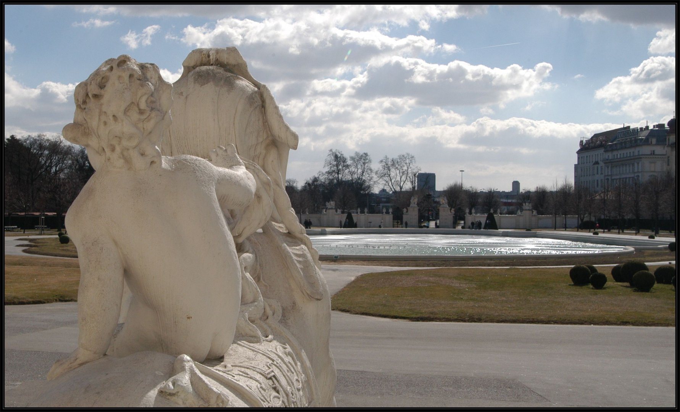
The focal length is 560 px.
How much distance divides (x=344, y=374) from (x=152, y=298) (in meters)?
4.78

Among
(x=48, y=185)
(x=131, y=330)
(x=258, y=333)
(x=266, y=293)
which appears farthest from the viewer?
(x=48, y=185)

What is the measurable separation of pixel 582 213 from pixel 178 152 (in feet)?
213

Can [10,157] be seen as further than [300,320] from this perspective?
Yes

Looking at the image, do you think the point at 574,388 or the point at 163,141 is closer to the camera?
the point at 163,141

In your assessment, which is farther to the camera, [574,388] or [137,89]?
[574,388]

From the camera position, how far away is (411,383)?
6.67m

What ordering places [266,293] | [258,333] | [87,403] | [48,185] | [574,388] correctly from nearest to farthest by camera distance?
[87,403], [258,333], [266,293], [574,388], [48,185]

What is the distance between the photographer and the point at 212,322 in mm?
2750

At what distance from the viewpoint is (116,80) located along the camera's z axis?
7.97 feet

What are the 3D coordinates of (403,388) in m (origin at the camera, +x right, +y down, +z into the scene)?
(0.73, 2.10, 6.49)

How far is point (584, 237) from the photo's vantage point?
40.7m

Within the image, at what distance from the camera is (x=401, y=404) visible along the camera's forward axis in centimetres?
593

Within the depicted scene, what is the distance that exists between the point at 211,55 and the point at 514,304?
34.0 feet

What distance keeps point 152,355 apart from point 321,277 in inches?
72.3

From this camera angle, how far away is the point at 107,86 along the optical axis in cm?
243

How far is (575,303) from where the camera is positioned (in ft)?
42.8

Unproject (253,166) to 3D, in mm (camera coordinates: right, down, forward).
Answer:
(-581, -262, 3775)

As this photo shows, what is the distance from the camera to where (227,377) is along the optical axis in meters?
2.63

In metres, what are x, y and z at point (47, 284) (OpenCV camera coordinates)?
(-7.68, 2.06, 14.79)

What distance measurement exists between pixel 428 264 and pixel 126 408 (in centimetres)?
2048

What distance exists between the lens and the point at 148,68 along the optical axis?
2520 millimetres

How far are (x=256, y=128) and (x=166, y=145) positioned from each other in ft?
2.18
